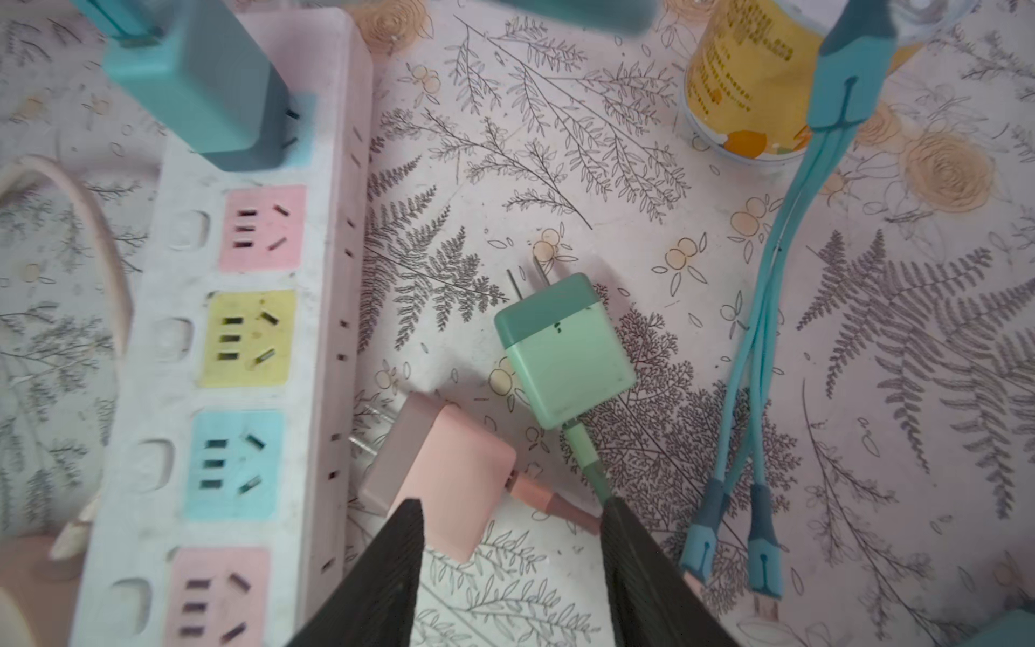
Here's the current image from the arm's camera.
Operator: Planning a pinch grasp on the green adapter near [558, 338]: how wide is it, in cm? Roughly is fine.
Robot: The green adapter near [558, 338]: about 4 centimeters.
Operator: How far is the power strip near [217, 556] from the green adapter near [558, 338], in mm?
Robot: Looks like 135 millimeters.
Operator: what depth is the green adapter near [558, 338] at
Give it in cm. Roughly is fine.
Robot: 14 centimeters.
